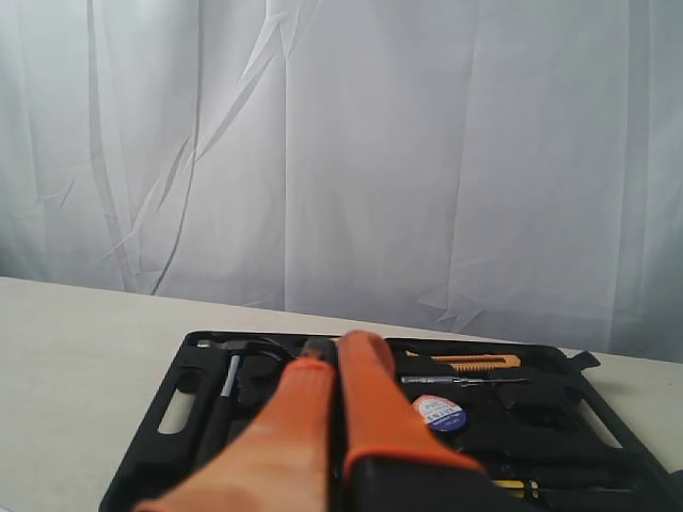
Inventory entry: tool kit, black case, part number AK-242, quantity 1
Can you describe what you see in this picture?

An open black tool case holding various tools lies on a pale table in front of a whitish hanging sheet, with blurry orange and black shapes close to the camera.

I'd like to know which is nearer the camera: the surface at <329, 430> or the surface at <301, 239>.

The surface at <329, 430>

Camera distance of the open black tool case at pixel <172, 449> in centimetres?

Approx. 41.6 cm

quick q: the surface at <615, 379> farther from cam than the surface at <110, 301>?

No

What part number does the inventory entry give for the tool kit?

The part number given is AK-242.

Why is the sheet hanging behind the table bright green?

It's not green; it's whitish grey.

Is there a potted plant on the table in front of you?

No, there isn't.

